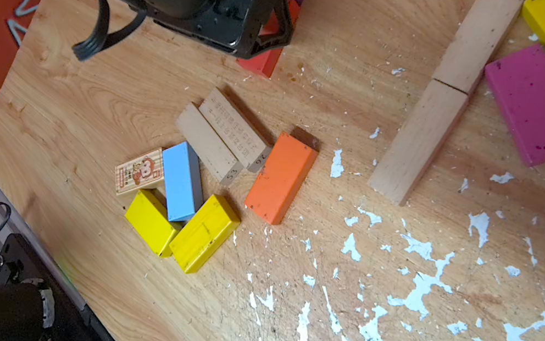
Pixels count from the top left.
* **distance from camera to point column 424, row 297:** 232 millimetres
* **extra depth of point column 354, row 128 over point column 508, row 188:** 47 millimetres
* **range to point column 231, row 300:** 292 millimetres
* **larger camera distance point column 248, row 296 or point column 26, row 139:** point column 26, row 139
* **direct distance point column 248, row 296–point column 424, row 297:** 127 millimetres
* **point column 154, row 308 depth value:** 325 millimetres
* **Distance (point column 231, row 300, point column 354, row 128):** 155 millimetres
